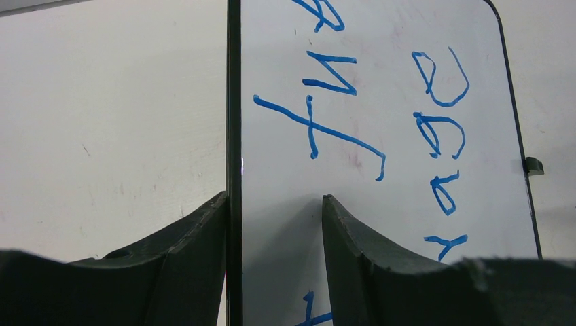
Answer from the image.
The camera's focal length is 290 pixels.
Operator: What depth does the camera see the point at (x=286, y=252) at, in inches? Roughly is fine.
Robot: 5in
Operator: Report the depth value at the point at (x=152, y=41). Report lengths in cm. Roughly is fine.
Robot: 34cm
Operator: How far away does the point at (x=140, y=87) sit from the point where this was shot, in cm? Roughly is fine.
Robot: 33cm
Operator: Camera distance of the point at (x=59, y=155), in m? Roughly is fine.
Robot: 0.32m
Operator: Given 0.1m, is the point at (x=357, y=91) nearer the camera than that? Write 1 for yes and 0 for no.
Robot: 0
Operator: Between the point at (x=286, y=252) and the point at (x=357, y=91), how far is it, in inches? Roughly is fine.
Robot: 4in
